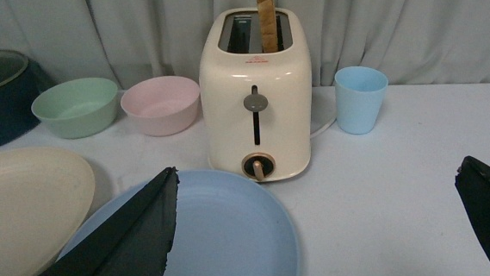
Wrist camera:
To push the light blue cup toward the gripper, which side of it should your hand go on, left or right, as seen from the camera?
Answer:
right
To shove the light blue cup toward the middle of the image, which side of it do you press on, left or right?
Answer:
right
